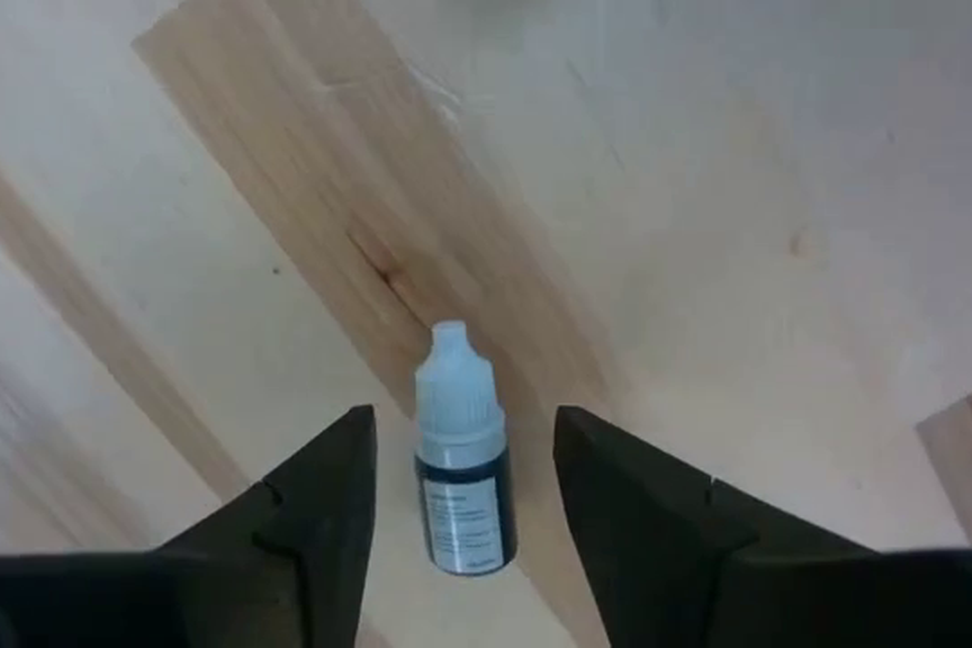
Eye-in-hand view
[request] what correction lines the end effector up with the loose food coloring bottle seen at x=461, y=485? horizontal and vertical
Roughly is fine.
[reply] Left: 0cm, then down: 1cm.
